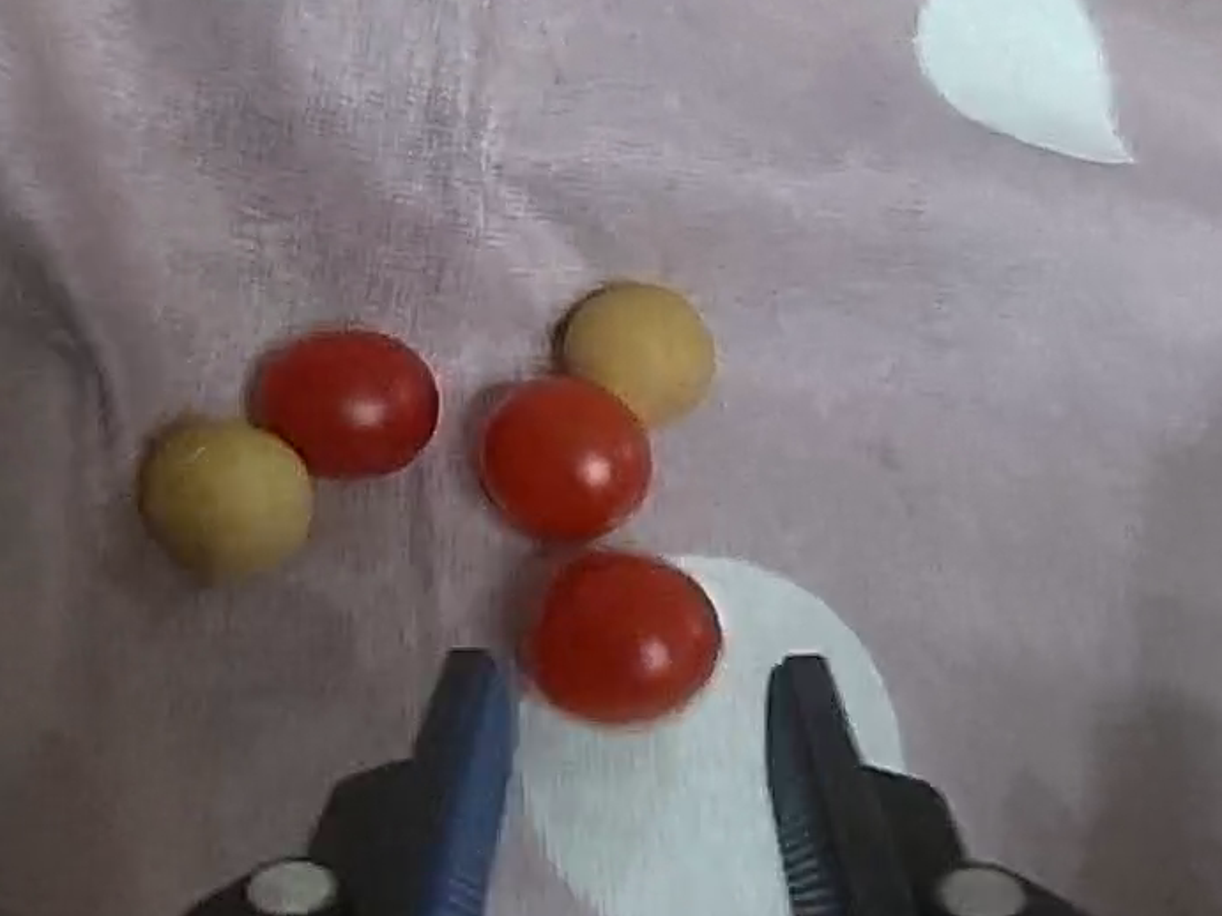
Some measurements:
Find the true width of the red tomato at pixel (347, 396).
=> approximately 1.2 inches
